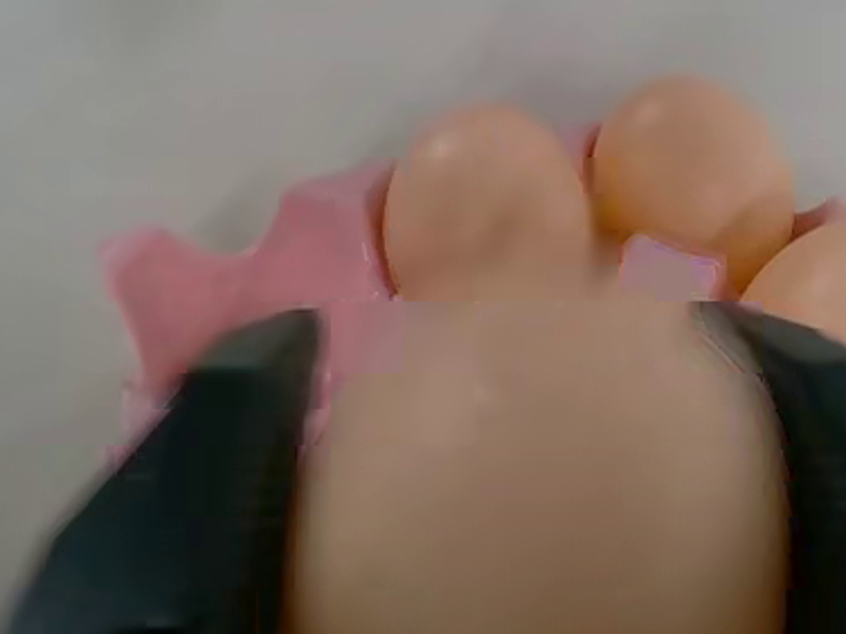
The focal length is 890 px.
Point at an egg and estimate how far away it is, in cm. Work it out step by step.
Position in the image: (687, 165)
Endpoints: (604, 127), (793, 222)
Size in pixels = sqrt((793 - 604)^2 + (222 - 127)^2) = 212 px
Actual size ≈ 3.7 cm
Depth = focal length * actual size / size in pixels = 890 * 3.7 / 212 = 15.5 cm
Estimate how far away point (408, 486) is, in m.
0.069
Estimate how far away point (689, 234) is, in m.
0.147
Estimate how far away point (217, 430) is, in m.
0.067
